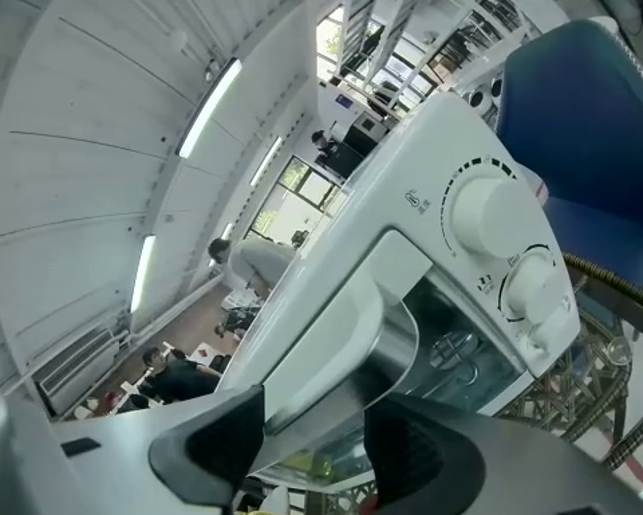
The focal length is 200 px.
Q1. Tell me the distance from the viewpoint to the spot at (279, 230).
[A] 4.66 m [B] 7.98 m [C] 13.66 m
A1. A

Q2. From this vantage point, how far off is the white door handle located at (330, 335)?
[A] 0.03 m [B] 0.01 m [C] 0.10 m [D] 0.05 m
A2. C

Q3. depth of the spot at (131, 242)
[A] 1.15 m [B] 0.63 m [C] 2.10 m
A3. C

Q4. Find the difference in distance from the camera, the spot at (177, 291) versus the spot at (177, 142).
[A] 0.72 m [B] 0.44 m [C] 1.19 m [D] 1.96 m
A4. D

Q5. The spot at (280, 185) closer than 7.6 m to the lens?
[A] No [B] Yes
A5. B

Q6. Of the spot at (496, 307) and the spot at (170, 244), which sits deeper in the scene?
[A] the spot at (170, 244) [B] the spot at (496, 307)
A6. A

